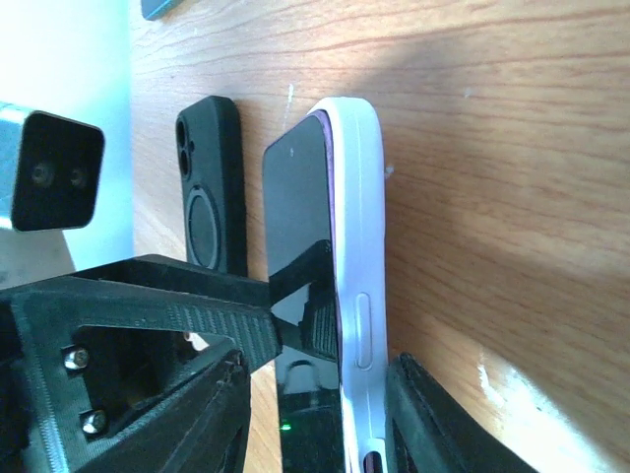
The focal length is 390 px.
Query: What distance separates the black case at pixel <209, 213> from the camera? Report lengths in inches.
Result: It's about 8.7 in away.
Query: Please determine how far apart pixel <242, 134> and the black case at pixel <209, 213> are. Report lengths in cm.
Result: Somewhere around 4.9 cm.
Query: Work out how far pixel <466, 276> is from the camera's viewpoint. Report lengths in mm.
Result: The depth is 104 mm.
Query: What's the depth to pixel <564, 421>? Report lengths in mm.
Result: It's about 86 mm away.
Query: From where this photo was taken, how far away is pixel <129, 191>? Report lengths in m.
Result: Approximately 0.535 m.
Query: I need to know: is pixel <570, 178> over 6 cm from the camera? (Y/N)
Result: Y.
